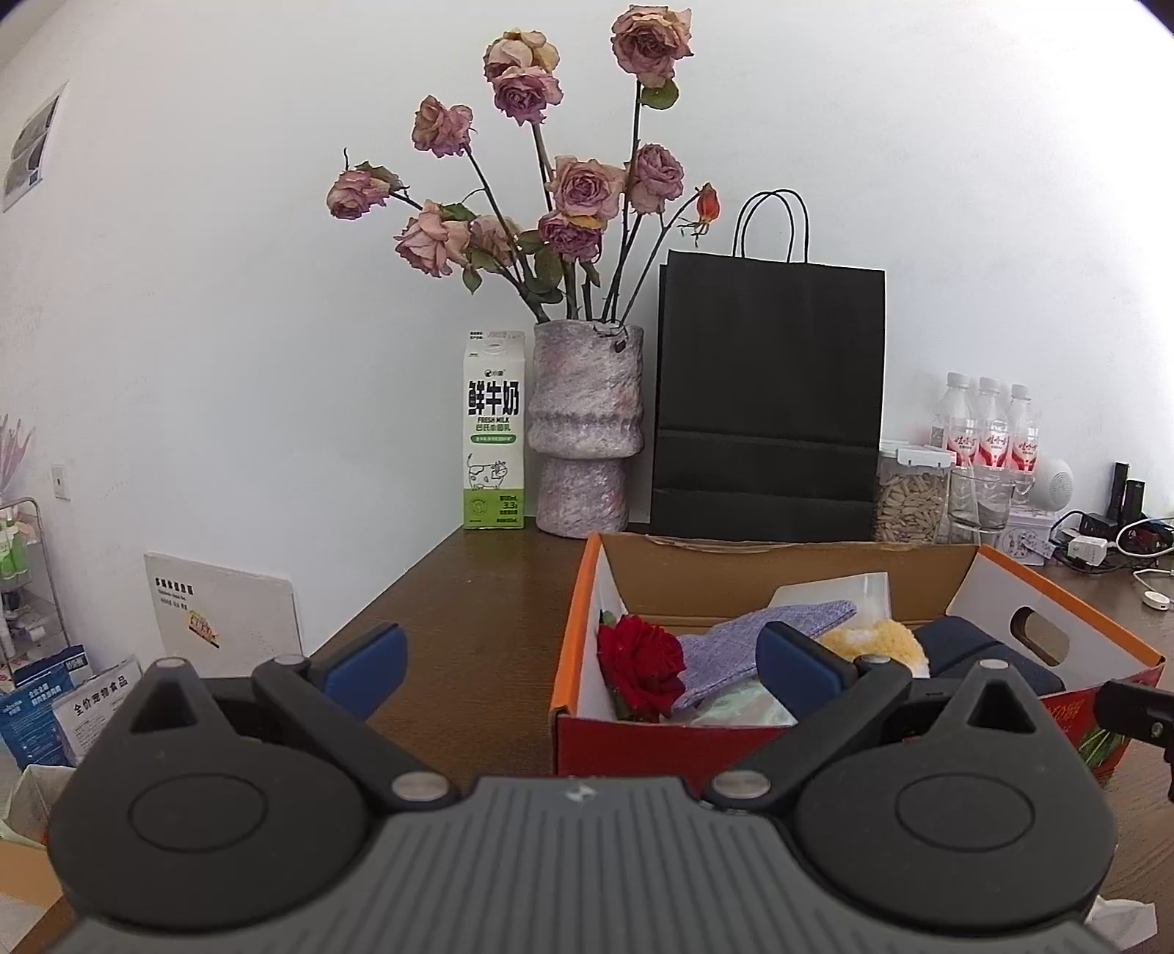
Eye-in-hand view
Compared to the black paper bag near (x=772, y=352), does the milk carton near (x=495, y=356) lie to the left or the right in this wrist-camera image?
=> Left
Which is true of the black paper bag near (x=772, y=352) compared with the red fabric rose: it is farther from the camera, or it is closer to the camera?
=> Farther
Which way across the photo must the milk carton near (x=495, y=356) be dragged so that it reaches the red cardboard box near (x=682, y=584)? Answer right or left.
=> Right
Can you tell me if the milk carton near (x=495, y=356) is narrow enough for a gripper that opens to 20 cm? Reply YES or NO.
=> YES
